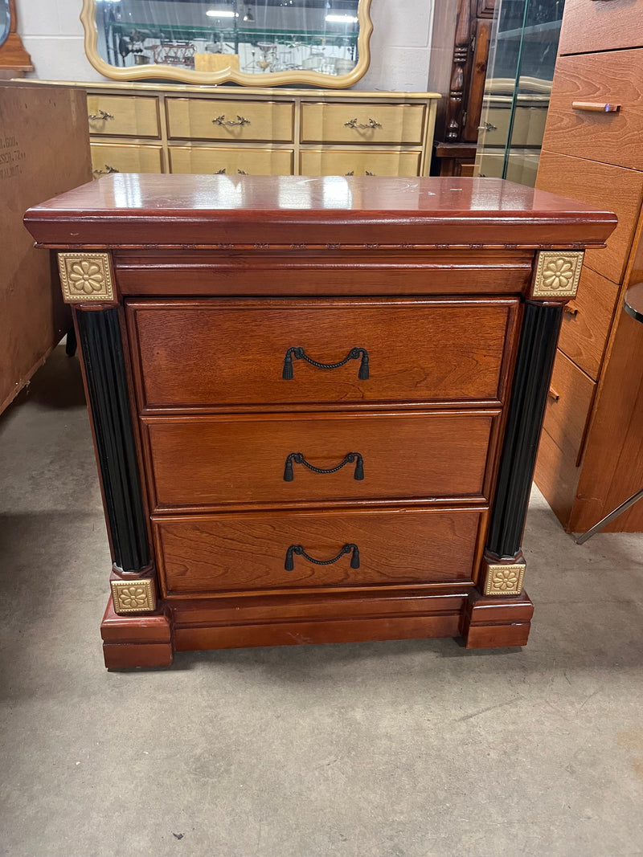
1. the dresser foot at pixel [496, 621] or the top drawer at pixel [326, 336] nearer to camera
the top drawer
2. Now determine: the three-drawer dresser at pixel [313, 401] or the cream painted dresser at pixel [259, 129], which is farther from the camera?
the cream painted dresser
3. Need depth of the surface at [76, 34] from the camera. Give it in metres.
2.969 metres
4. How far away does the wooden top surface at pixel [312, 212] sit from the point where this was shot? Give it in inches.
45.5 inches
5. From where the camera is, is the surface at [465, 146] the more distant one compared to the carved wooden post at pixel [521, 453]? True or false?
true
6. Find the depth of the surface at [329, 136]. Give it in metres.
2.870 metres
